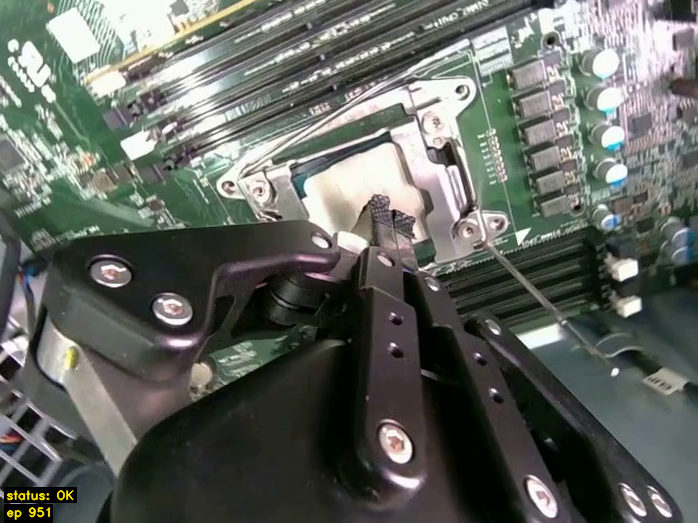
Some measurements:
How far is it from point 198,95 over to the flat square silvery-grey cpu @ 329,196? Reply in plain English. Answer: Roughly 5.8cm.
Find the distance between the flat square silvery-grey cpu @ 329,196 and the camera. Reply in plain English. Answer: I'd say 16.4cm.
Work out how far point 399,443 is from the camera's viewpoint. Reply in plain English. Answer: The camera is 6.3cm from point 399,443.
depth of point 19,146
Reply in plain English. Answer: Roughly 16.3cm from the viewpoint.
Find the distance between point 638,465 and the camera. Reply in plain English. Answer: Around 8.8cm.
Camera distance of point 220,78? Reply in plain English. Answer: 14.7cm.
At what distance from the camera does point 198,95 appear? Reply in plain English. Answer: I'd estimate 15.0cm.
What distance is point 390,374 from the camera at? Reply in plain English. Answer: The depth is 7.5cm.
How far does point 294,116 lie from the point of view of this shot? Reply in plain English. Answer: 15.5cm from the camera.
